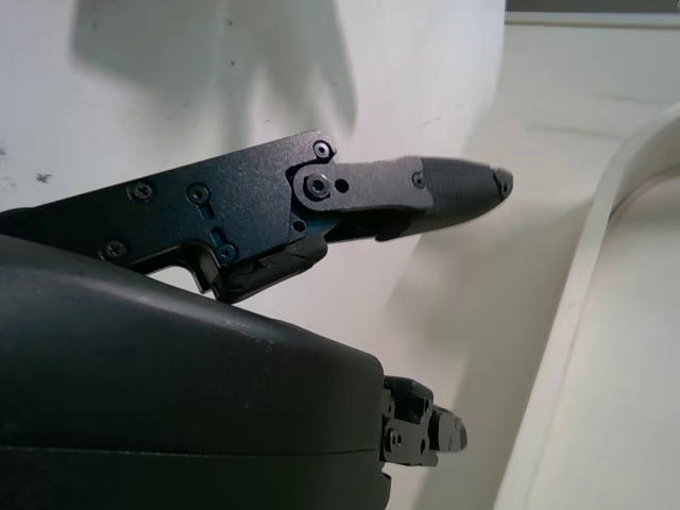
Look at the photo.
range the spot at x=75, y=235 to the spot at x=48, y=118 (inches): 7.5
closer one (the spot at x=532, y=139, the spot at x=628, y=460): spot at x=628, y=460
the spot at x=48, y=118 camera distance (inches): 8.3
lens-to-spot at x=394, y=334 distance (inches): 34.1
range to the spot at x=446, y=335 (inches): 32.9
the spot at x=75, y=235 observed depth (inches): 2.7
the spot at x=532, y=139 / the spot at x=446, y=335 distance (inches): 19.8
